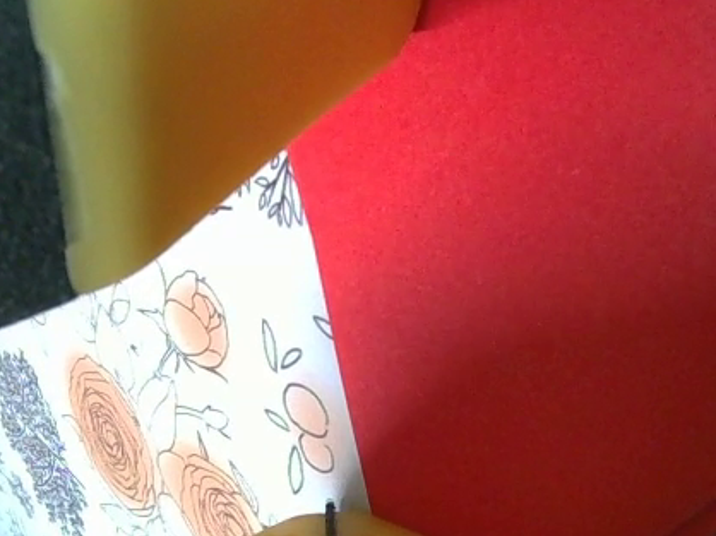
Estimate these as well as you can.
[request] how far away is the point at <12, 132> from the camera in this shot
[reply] From the viewpoint of this photo, the point at <12, 132> is 3.5 cm away.
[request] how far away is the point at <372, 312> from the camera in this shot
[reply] From the viewpoint of this photo, the point at <372, 312> is 7.7 cm away.
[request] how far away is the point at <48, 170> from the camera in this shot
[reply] From the viewpoint of this photo, the point at <48, 170> is 3.7 cm away.
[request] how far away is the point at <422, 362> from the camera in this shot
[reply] From the viewpoint of this photo, the point at <422, 362> is 7.3 cm away.
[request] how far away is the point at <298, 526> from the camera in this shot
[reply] From the viewpoint of this photo, the point at <298, 526> is 8.3 cm away.
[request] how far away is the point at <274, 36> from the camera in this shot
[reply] From the viewpoint of this photo, the point at <274, 36> is 4.5 cm away.
